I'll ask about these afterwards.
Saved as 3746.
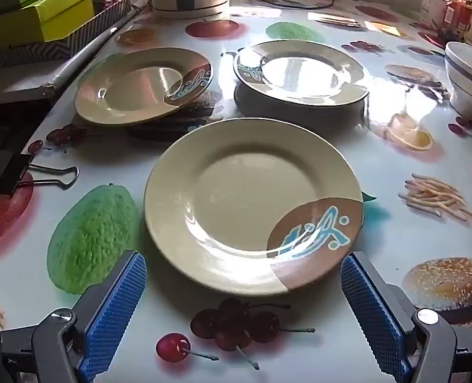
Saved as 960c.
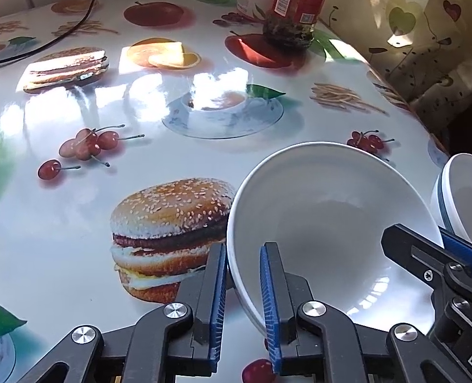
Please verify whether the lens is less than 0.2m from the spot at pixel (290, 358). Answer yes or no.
yes
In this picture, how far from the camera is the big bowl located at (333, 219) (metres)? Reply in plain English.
Roughly 0.158m from the viewpoint.
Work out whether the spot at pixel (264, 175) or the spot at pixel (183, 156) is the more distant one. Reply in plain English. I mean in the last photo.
The spot at pixel (183, 156) is deeper.
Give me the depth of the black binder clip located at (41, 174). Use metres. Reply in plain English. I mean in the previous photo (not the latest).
That's 0.228m.
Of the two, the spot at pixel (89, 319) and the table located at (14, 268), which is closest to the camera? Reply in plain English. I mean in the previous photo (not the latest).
It looks like the spot at pixel (89, 319) is nearer.
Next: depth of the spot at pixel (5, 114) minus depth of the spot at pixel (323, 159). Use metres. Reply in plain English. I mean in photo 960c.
Approximately 0.054m.
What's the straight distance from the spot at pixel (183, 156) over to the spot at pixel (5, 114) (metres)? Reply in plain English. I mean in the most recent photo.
Straight line: 0.176m.
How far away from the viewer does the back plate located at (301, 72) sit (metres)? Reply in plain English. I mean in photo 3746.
Roughly 0.312m.
